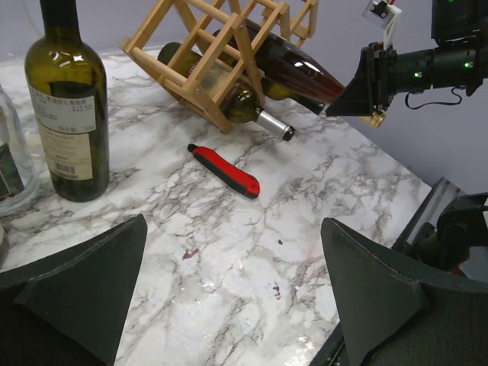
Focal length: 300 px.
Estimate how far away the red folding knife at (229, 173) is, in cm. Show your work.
True span ≈ 15.9 cm
Edges: (187, 147), (259, 193)
Span in pixels = √((259 − 187)² + (193 − 147)²) = 85 px
Depth = focal length × true span ÷ span in pixels = 300 × 15.9 ÷ 85 = 56.1 cm
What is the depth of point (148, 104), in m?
0.605
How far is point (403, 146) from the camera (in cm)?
77.8
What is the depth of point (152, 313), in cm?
35.7
